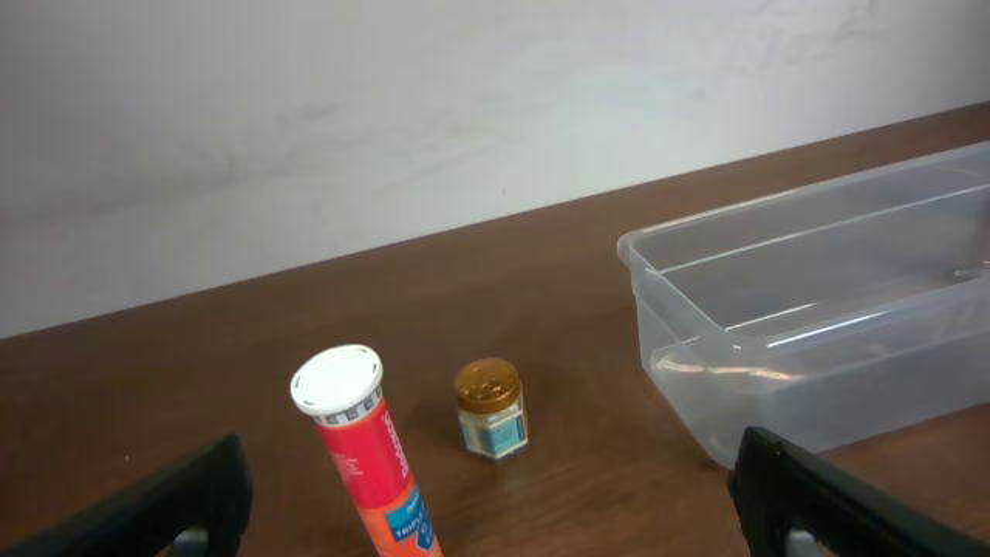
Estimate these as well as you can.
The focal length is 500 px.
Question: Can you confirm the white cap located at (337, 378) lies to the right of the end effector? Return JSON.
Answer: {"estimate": false}

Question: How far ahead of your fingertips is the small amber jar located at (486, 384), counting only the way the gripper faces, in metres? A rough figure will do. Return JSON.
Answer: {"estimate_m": 0.16}

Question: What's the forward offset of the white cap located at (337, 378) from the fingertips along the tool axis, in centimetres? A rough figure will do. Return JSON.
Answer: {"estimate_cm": 7}

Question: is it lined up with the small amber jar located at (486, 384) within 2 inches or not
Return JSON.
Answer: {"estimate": false}

